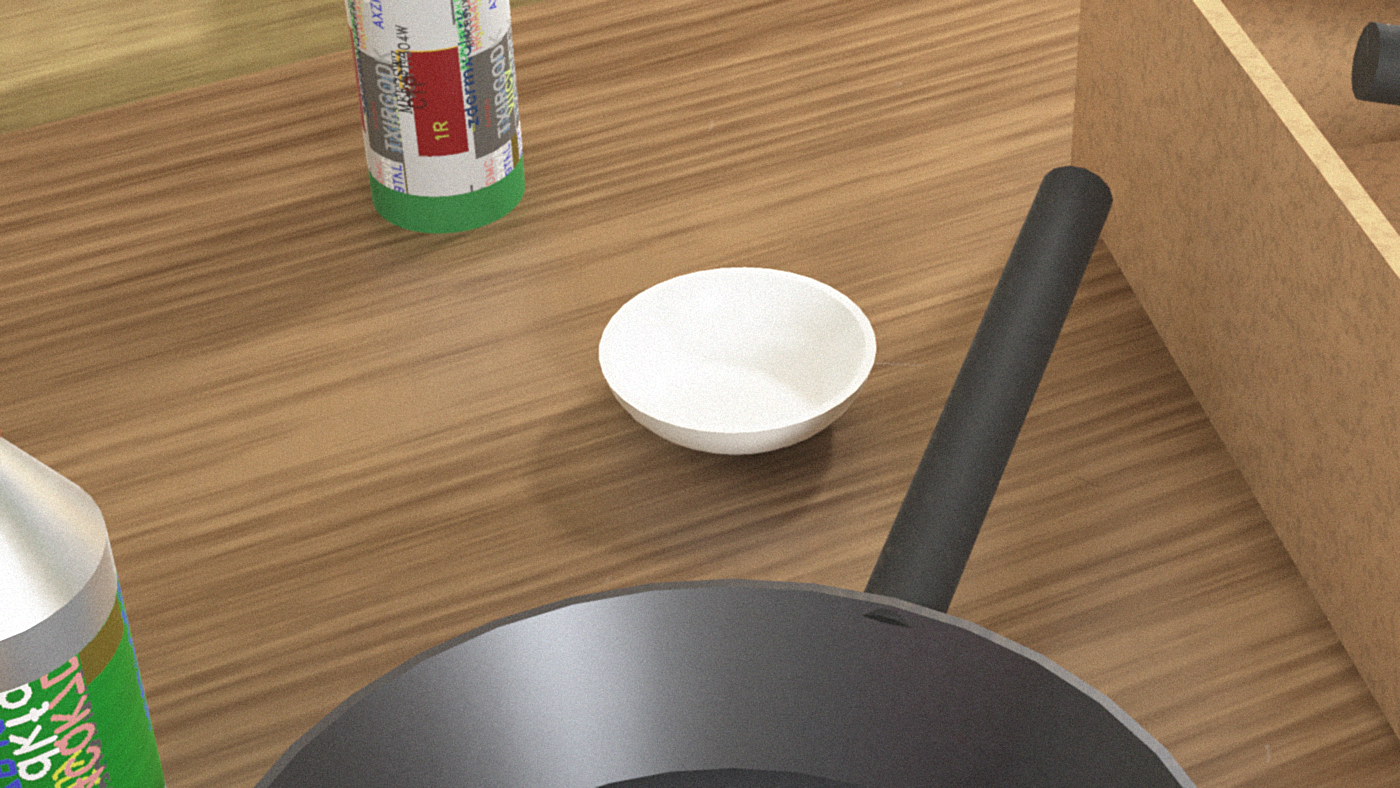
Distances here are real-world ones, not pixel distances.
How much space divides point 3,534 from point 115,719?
0.198 feet

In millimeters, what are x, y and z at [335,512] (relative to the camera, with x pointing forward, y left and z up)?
(753, 107, -35)

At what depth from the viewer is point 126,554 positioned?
74.1 cm

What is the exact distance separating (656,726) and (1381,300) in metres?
0.211

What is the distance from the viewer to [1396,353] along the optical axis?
63.0 centimetres

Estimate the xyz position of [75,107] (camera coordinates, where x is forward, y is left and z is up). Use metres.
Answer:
(1.015, 0.247, 0.113)

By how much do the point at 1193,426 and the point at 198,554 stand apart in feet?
0.974

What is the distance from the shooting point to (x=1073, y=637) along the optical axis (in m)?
0.700

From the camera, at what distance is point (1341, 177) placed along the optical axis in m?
0.658

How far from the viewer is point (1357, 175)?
87.1 centimetres

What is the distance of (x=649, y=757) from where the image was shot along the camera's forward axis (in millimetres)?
658

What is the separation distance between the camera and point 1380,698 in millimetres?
673

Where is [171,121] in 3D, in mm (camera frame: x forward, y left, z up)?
(933, 192, 99)

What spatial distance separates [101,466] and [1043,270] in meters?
0.288

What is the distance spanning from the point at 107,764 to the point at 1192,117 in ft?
1.182

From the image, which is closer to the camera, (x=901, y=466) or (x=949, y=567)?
(x=949, y=567)

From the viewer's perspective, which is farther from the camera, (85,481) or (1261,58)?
(85,481)

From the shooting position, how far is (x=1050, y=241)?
728 mm

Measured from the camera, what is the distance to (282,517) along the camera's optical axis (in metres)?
0.752

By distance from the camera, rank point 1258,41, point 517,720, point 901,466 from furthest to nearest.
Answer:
point 1258,41, point 901,466, point 517,720

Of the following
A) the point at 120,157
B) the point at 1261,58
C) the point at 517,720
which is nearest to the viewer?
the point at 517,720

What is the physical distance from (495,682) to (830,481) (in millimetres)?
151

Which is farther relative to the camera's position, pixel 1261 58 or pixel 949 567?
pixel 1261 58
